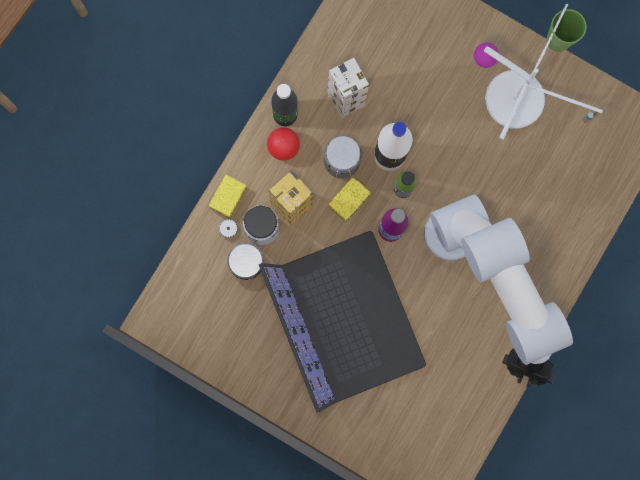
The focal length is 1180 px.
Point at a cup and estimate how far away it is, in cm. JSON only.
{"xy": [566, 30], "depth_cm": 270.5}
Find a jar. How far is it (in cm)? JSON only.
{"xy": [342, 157], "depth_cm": 272.8}
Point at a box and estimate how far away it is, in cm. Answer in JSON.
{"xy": [347, 87], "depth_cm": 263.7}
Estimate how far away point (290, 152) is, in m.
2.77
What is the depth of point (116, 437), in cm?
359.3
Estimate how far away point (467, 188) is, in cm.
282.5
